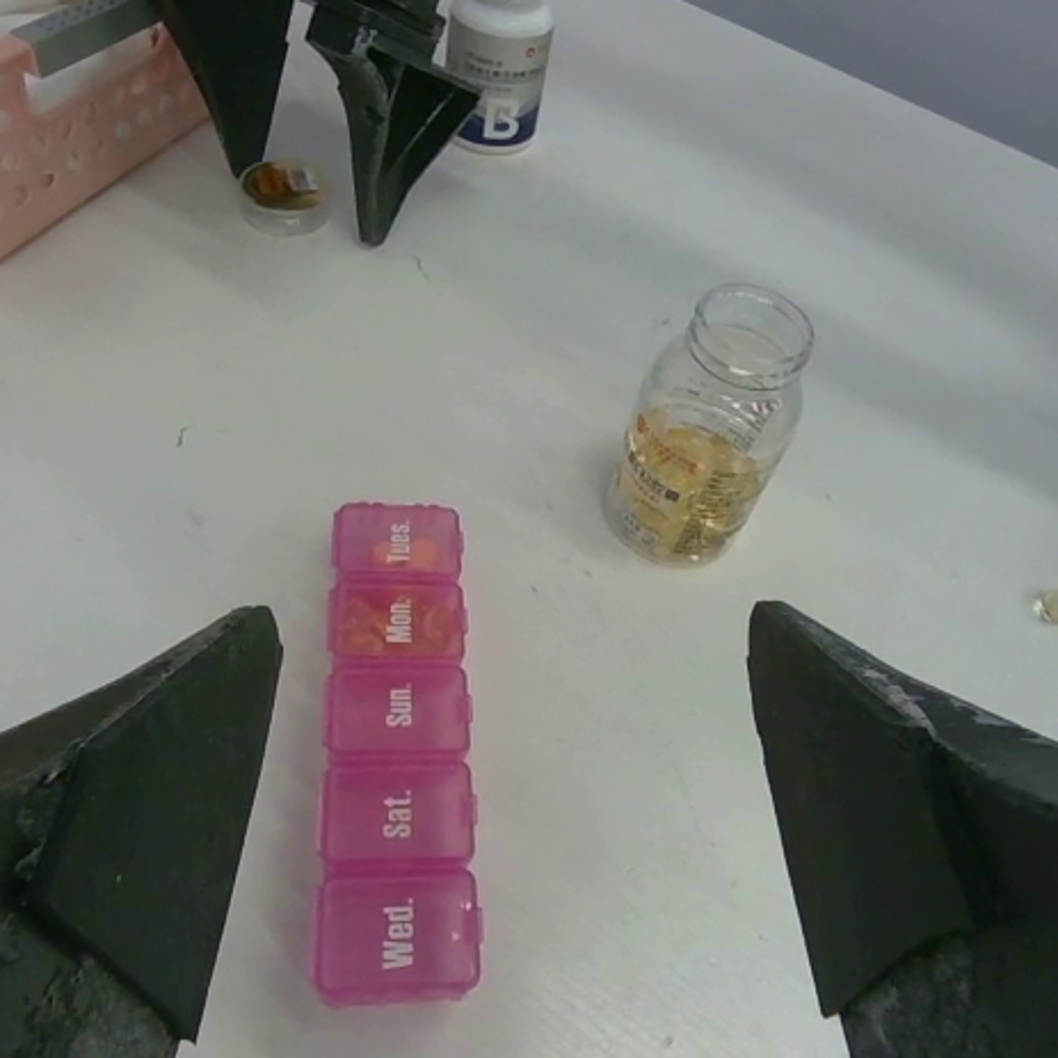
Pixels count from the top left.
The z-distance from the camera to the pink pill box @ (401,938) is 20.7 cm.
The z-distance from the camera to the jar @ (716,419) is 26.6 cm.
The breadth of the jar @ (716,419) is about 4.7 cm.
The actual distance between the jar @ (716,419) and the pink pill box @ (401,938) is close to 16.4 cm.
